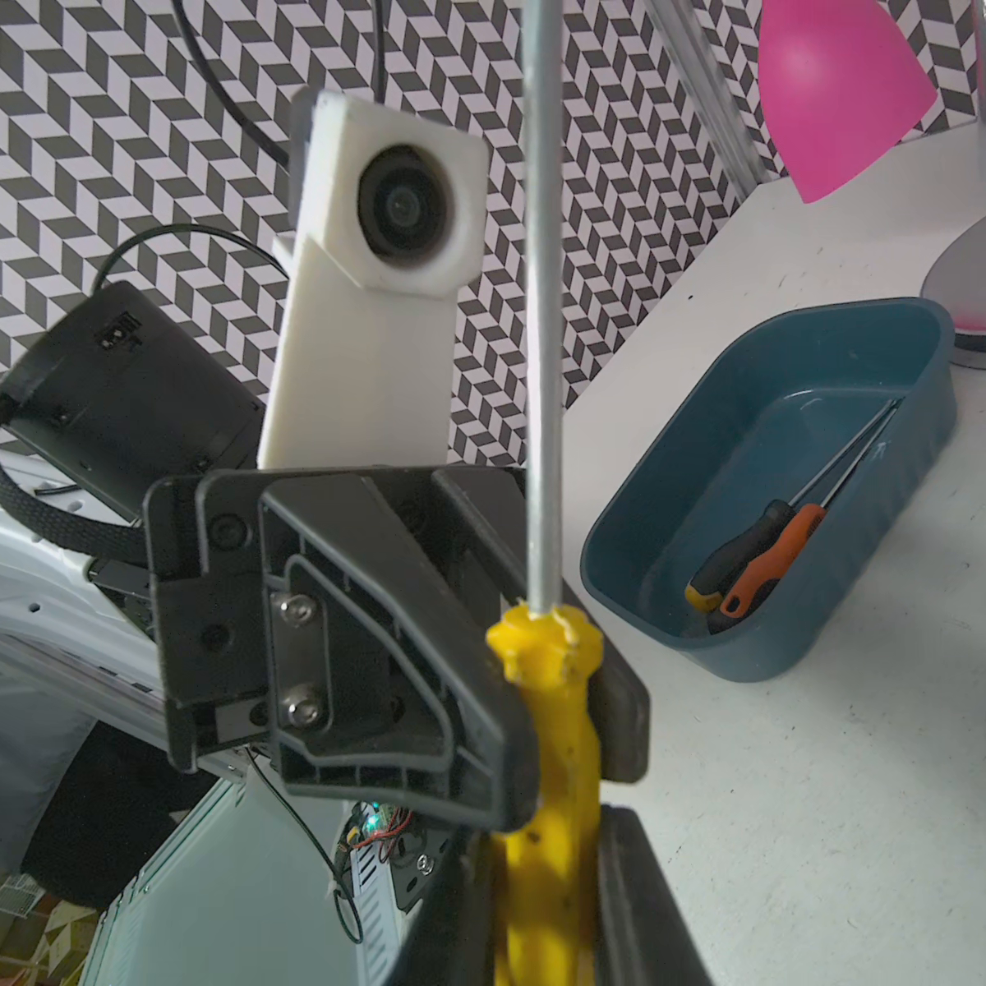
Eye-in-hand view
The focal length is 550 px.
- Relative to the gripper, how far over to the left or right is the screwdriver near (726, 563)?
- 13.3 centimeters to the right
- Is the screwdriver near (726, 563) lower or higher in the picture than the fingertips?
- higher
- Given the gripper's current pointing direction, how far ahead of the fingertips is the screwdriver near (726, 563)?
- roughly 23.4 centimeters
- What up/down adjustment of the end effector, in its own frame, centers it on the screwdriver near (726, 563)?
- 9.2 centimeters down
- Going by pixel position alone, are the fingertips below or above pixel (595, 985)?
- above
